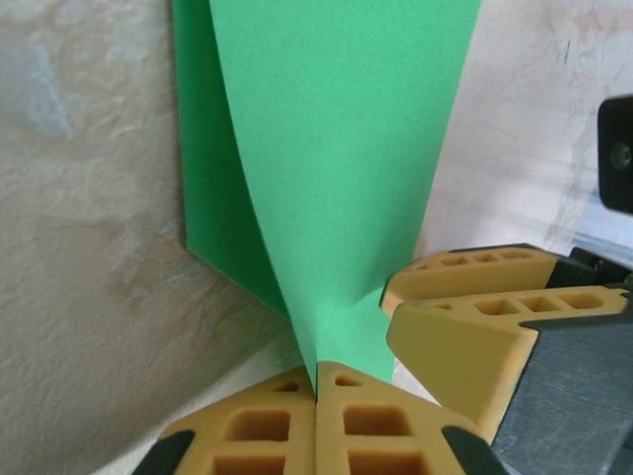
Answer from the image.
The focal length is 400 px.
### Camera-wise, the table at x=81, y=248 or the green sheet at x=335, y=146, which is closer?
the table

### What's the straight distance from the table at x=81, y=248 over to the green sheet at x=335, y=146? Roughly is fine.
58 millimetres

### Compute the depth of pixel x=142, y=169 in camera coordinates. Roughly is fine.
63 millimetres

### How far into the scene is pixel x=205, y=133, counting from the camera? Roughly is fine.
67 millimetres

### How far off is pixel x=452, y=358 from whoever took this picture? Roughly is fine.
108 millimetres

